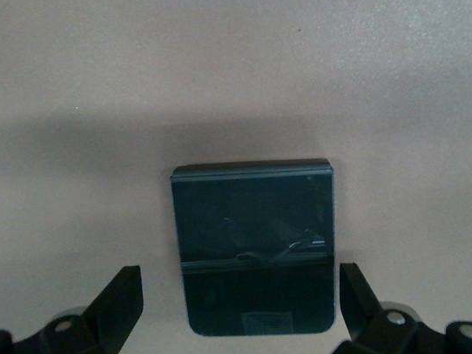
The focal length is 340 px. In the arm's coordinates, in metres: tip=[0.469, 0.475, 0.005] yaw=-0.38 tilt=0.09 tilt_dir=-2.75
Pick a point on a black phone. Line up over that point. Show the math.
Black phone: pixel (252, 234)
Going straight down, the gripper lands at: (241, 270)
Offset right in the picture ≈ 0.007 m
Offset up in the picture ≈ 0.026 m
Picture right, in the arm's axes = (cos(yaw), sin(yaw)) = (cos(-0.38), sin(-0.38)) = (0.929, -0.371)
Picture up, in the arm's axes = (-sin(yaw), cos(yaw)) = (0.371, 0.929)
Move = offset right × picture right + offset up × picture up = 0.007 × (0.929, -0.371) + 0.026 × (0.371, 0.929) = (0.016, 0.022) m
Goal = tip + move = (0.469, 0.475) + (0.016, 0.022) = (0.485, 0.497) m
Distance to move = √(0.016² + 0.022²) = 0.027 m
Lined up before the move (within 0.02 m)? 0.027 ≥ 0.02, so no
